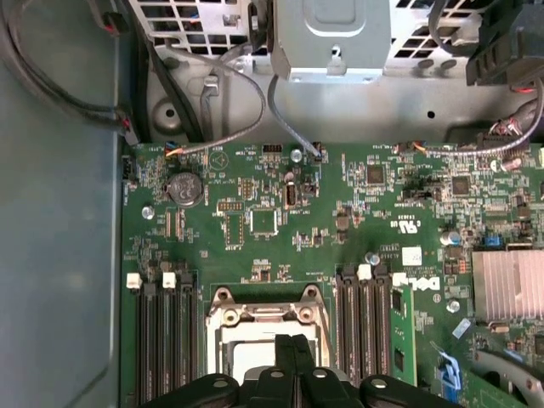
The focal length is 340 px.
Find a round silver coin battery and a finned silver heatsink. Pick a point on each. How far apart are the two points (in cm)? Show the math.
Round silver coin battery: at (185, 189), depth ≈ 20.7 cm
Finned silver heatsink: at (508, 285), depth ≈ 20.8 cm
Difference across the image ≈ 21.0 cm
Depth difference = 20.8 − 20.7 = 0.1 cm
Distance = √(difference across the image² + depth difference²) = √(21.0² + 0.1²) = 21.0 cm
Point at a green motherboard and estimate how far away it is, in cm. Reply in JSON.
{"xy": [280, 212], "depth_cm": 21.6}
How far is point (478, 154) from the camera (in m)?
0.225
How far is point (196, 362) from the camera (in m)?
0.204
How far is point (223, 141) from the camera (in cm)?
19.7
